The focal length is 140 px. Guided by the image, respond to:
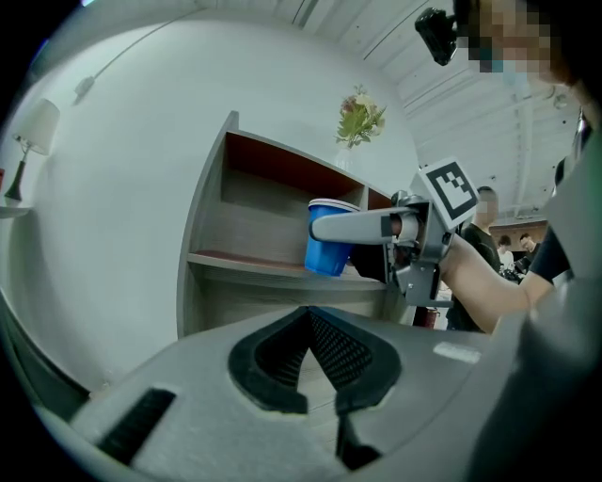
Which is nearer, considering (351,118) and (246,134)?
(246,134)

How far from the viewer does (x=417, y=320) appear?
43.7cm

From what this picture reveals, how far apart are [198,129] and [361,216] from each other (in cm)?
46.6

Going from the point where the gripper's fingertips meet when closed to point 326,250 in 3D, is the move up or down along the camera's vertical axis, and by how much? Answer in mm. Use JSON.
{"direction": "up", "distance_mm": 42}

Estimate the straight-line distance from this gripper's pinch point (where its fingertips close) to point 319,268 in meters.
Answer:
0.053

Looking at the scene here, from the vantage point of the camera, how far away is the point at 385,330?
0.064m

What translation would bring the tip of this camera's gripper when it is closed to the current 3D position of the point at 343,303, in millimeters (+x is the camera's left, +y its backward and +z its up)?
(-120, -307, -147)

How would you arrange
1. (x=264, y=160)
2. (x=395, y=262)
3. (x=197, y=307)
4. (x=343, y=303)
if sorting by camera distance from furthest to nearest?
(x=343, y=303) → (x=264, y=160) → (x=197, y=307) → (x=395, y=262)

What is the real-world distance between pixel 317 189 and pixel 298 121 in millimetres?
265

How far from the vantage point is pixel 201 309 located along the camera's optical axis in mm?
247

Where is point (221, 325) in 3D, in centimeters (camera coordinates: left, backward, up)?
(19.3, -27.9, -20.1)

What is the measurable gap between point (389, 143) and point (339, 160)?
0.528 metres

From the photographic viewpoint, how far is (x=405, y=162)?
2.121 feet

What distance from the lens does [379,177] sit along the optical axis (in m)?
0.526

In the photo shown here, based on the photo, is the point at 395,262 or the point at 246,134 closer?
the point at 395,262

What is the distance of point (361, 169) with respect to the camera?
48.5cm

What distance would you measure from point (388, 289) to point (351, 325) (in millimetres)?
539

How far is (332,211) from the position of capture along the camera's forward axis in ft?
0.496

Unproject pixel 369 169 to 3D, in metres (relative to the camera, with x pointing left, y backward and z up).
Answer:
(-0.262, -0.503, 0.280)

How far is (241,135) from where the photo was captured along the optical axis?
195 millimetres

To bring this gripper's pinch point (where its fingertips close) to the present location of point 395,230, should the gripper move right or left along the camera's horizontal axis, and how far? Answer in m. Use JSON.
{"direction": "right", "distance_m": 0.080}

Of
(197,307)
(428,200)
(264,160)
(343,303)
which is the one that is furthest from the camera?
(343,303)

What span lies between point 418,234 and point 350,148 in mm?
356

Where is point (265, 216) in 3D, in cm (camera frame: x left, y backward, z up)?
(9.1, -33.6, 5.9)

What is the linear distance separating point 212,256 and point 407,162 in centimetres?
100.0

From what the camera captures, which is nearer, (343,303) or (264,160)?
(264,160)

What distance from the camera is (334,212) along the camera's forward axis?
0.494 feet
